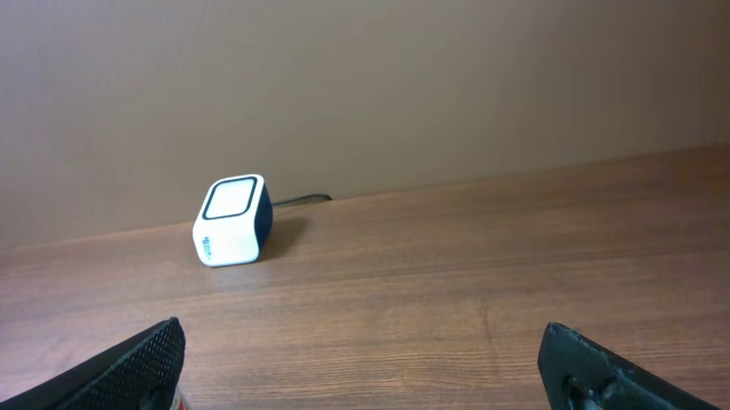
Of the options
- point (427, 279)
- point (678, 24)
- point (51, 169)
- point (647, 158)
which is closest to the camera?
point (427, 279)

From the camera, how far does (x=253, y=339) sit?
0.368 meters

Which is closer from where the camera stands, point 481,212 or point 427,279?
point 427,279

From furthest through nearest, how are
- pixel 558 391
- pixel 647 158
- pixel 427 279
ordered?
1. pixel 647 158
2. pixel 427 279
3. pixel 558 391

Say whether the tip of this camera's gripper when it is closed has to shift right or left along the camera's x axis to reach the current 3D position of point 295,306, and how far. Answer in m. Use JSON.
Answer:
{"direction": "left", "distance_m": 0.071}

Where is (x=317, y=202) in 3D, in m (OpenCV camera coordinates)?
(-0.077, -0.002, 0.647)

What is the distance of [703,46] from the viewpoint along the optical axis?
50.4cm

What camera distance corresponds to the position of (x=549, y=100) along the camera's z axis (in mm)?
548

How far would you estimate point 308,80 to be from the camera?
55.5 centimetres

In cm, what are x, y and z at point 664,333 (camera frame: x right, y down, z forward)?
(23.6, 10.1, 28.6)

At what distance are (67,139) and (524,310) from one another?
73.4 cm

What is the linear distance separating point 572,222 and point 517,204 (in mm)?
79

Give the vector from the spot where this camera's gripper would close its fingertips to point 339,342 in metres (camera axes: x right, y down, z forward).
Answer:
(-0.021, 0.094, 0.248)

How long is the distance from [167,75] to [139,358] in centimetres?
59.3

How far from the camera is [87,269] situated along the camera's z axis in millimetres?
581

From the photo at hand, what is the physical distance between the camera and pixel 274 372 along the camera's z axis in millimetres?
325

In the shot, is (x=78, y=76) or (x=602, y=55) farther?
(x=78, y=76)

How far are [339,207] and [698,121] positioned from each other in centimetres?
55.9

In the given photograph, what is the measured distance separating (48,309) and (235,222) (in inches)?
11.19

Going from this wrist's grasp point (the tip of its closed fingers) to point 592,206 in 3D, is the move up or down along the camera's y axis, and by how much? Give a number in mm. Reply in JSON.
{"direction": "up", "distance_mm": 31}

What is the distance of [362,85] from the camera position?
55.5cm

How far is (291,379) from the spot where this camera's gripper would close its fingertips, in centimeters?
25.7

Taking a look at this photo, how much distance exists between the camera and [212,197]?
0.536 m

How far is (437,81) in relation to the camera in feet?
1.788

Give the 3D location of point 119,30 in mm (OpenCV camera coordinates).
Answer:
(-355, -254, 536)

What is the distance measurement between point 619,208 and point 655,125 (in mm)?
206

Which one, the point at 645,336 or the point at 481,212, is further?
the point at 481,212
